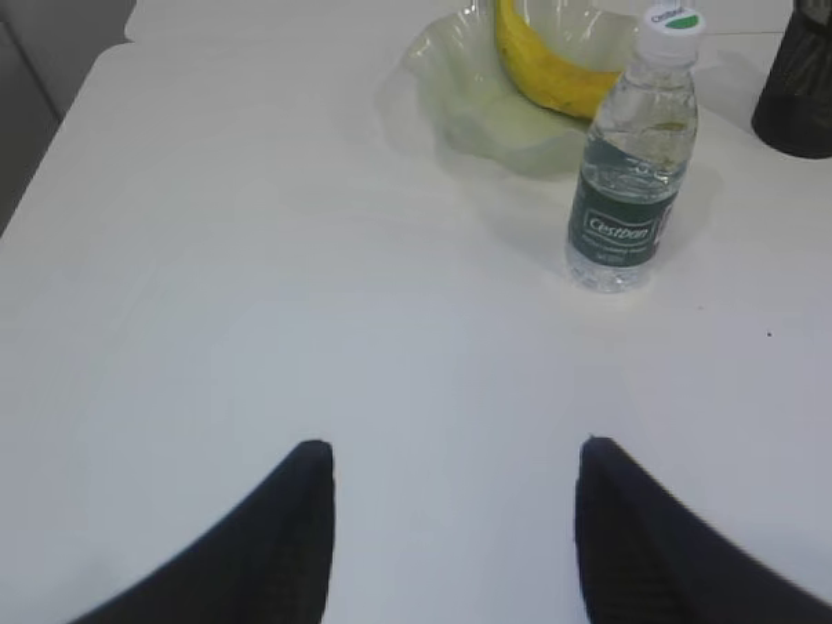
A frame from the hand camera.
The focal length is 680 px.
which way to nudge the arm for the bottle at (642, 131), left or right Right.
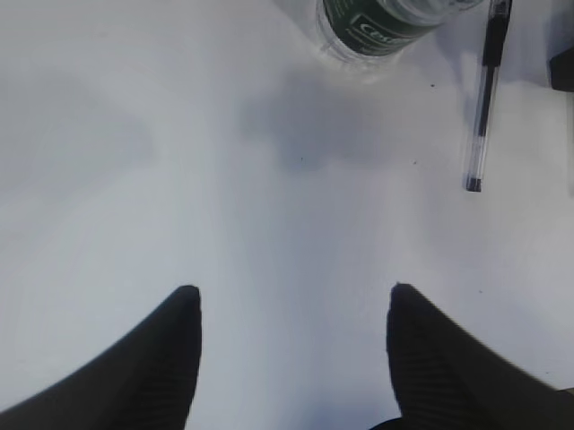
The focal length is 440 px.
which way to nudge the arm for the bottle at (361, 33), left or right Right.
